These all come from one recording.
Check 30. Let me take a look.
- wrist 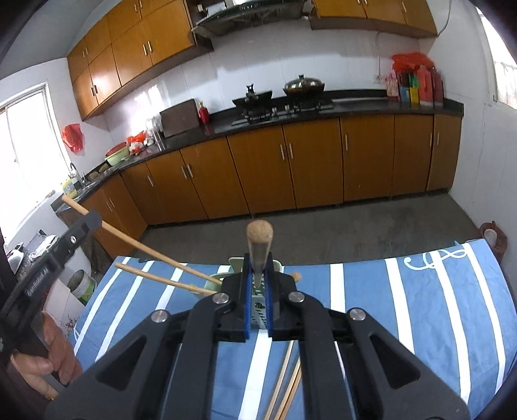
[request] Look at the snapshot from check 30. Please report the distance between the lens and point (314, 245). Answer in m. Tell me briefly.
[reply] I'd estimate 1.25 metres.
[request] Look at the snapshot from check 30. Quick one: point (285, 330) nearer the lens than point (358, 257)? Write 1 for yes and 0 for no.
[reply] 1
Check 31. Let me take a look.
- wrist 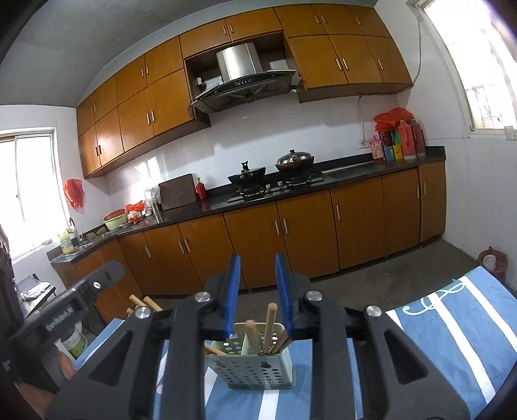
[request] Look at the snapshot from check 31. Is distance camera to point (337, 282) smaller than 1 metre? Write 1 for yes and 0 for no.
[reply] 0
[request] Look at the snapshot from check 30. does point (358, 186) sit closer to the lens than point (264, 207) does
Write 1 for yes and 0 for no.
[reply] 1
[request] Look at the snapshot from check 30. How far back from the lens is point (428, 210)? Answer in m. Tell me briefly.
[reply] It's 1.16 metres away.
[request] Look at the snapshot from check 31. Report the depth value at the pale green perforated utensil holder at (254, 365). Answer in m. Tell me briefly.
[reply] The depth is 0.22 metres.
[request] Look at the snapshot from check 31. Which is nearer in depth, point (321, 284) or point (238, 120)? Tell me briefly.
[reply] Point (321, 284) is closest.
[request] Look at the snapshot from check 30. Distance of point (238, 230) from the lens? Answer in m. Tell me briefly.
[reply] That's 1.57 metres.
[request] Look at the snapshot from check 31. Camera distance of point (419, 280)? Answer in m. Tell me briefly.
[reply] 0.99 metres from the camera.
